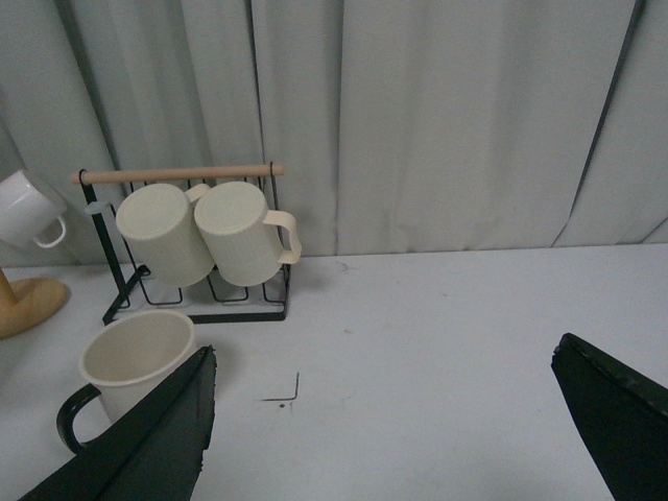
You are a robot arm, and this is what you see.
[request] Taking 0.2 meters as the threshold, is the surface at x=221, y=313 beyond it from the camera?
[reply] yes
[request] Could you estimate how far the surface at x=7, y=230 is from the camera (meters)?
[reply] Somewhere near 0.473 meters.
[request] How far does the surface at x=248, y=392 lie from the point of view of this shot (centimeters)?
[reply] The surface at x=248, y=392 sits about 41.8 centimeters away.
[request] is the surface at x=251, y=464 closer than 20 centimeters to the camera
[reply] no
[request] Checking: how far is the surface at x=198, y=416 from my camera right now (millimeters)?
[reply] That's 88 millimeters.
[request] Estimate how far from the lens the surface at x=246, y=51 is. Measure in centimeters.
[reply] About 44.8 centimeters from the camera.
